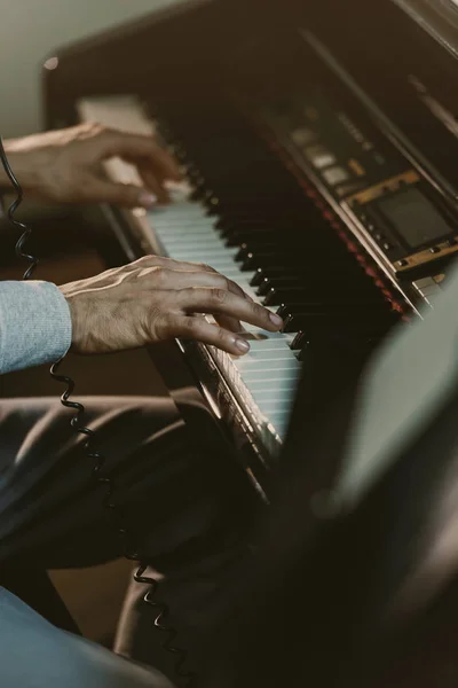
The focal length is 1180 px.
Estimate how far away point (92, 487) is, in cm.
111.8
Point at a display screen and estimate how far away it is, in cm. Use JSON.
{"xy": [415, 218], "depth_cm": 110.0}
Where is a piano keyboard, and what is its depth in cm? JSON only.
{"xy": [253, 256], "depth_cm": 115.7}
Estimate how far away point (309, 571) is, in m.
0.677
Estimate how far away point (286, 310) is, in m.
1.075
